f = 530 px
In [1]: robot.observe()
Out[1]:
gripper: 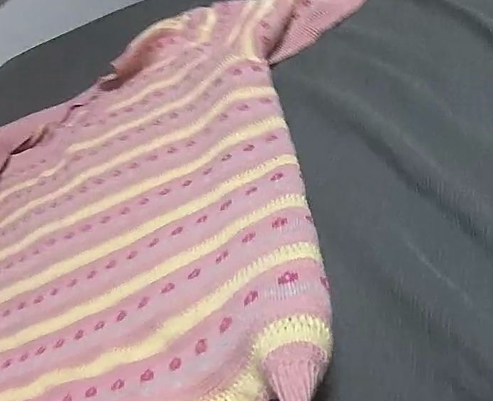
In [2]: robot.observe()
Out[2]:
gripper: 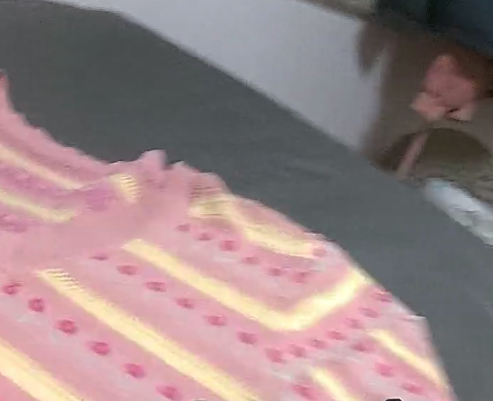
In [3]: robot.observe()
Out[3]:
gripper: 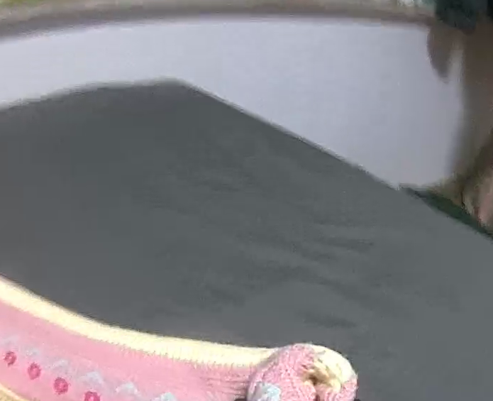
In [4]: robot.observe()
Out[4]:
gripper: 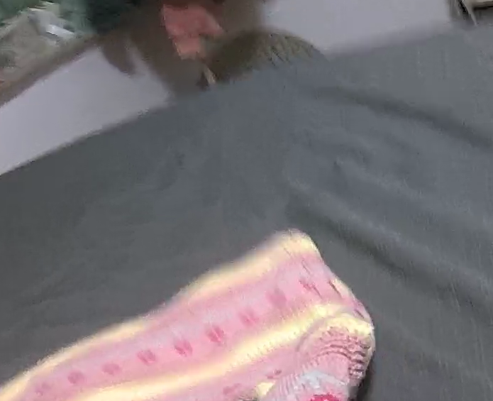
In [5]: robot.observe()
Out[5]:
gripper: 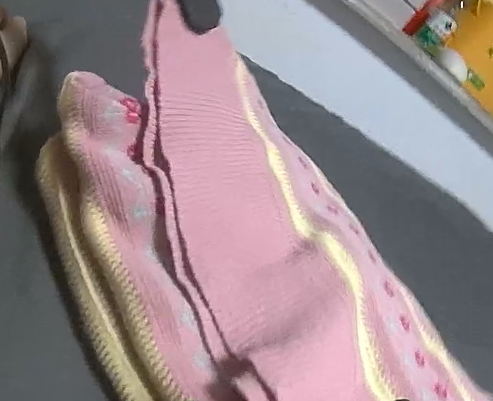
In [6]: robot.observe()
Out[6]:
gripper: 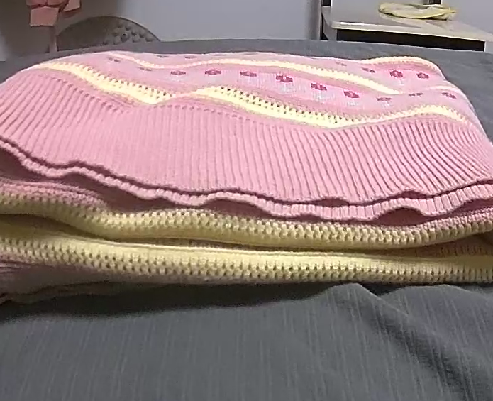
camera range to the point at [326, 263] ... 17.1 cm
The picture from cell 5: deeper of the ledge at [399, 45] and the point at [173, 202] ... the ledge at [399, 45]
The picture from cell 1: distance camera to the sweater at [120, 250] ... 30.7 cm
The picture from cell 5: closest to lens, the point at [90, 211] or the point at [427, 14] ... the point at [90, 211]
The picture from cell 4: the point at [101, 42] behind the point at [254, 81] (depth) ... 92.8 cm
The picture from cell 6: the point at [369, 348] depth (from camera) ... 15.2 cm
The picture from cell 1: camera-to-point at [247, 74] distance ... 38.3 cm
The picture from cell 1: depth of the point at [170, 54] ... 48.8 cm
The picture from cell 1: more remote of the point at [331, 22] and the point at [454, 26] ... the point at [331, 22]
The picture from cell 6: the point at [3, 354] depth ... 15.4 cm
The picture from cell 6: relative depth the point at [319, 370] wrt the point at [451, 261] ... -2.8 cm
